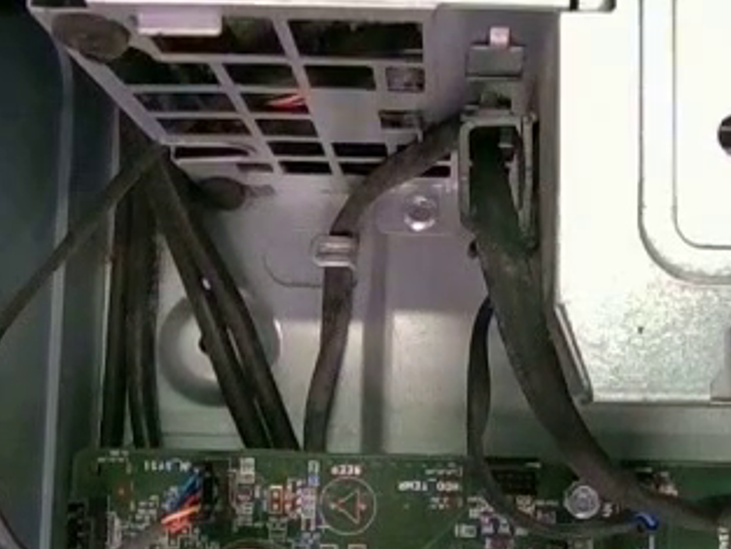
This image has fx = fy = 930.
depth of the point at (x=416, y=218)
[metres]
Depth: 0.22 metres.
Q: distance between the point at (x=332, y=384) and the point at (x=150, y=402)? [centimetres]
Close to 4 centimetres.
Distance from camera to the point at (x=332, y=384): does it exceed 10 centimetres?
yes
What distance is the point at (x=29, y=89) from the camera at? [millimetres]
192 millimetres from the camera.
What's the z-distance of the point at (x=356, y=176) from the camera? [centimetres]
22 centimetres.
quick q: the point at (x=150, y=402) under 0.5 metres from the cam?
yes
